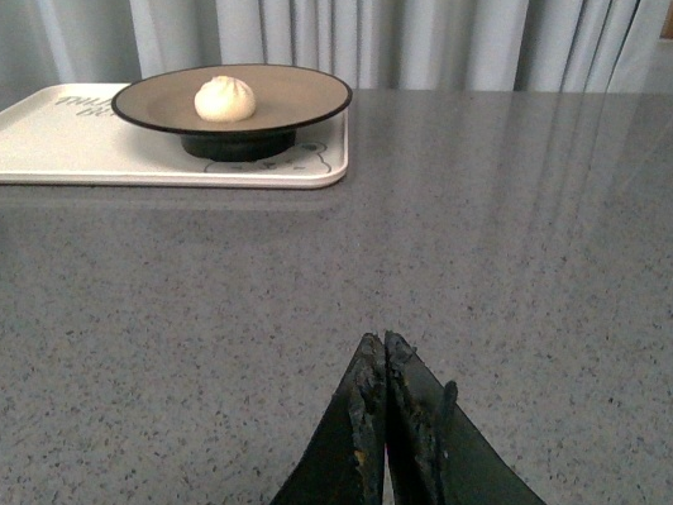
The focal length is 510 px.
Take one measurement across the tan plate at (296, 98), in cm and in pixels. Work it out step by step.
Physical size ≈ 21.9 cm
Edge pixels: (113, 106), (350, 92)
Apparent size = √((350 − 113)² + (106 − 92)²) = 237 px
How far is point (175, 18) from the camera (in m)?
0.653
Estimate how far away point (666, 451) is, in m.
0.213
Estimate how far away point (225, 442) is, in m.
0.214
